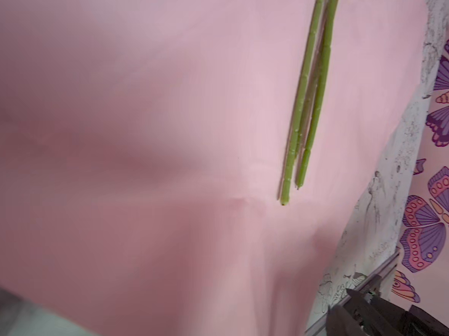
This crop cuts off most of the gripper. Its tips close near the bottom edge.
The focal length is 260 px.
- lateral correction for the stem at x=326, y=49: Right.
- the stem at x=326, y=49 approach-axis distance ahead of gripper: 15.3 cm.
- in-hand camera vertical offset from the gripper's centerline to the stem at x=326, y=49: Up by 7.9 cm.
